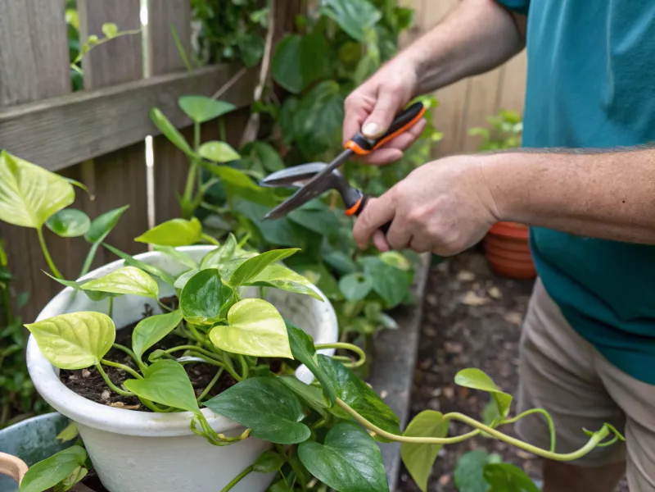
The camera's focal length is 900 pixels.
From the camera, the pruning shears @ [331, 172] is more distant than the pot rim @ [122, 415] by 26.3 centimetres.
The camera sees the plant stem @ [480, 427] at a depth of 71.7 centimetres.
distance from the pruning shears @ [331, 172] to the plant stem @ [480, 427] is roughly 29.9 centimetres
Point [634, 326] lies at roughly 84.4 centimetres from the camera.
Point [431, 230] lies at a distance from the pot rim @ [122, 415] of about 30.4 centimetres.
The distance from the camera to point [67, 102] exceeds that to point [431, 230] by 14.0 centimetres.
